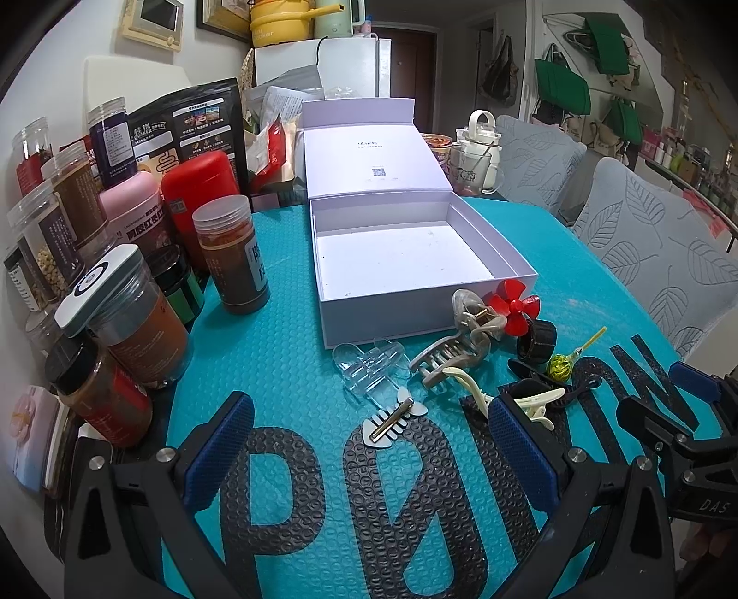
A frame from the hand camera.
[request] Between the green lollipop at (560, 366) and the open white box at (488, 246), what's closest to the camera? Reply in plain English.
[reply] Measured from the camera, the closer of the green lollipop at (560, 366) and the open white box at (488, 246) is the green lollipop.
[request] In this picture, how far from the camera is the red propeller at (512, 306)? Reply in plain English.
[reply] The distance between the lens and the red propeller at (512, 306) is 9.5 in.
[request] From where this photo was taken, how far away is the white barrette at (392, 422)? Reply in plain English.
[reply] From where the picture was taken, the white barrette at (392, 422) is about 8.0 in away.
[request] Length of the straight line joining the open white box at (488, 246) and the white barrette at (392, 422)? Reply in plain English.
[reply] The 3D distance between the open white box at (488, 246) and the white barrette at (392, 422) comes to 10.1 in.
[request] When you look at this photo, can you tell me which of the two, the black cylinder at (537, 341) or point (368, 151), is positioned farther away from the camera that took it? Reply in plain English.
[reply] Of the two, the black cylinder at (537, 341) and point (368, 151), the farther is point (368, 151).
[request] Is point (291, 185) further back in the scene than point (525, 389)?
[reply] Yes
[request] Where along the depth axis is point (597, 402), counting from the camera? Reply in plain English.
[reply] The scene depth at point (597, 402) is 8.0 in.
